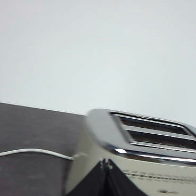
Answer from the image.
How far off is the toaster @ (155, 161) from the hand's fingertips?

8 inches

